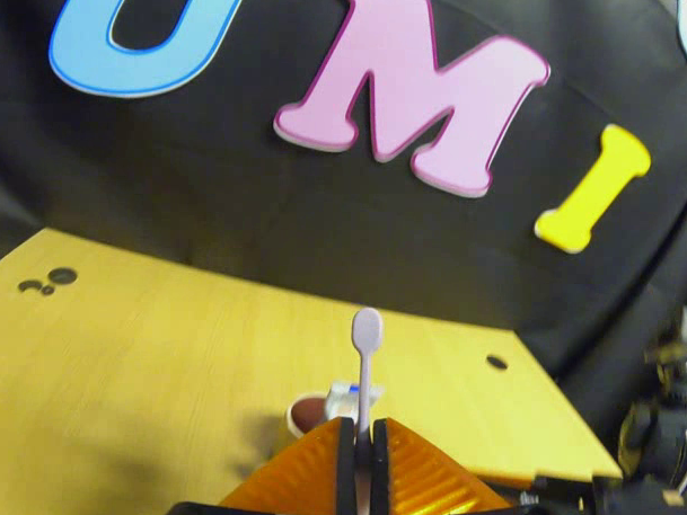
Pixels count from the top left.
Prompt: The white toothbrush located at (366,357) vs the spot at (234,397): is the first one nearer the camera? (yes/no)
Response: Yes

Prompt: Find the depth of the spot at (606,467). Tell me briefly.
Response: Depth: 41.5 cm.

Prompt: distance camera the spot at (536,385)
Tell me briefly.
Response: Around 63.5 cm.

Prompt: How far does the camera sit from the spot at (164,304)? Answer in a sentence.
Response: The depth is 53.0 cm.

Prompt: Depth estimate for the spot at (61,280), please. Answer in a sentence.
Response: It's 46.4 cm away.

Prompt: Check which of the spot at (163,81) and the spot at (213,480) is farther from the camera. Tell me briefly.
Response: The spot at (163,81), I'd say.

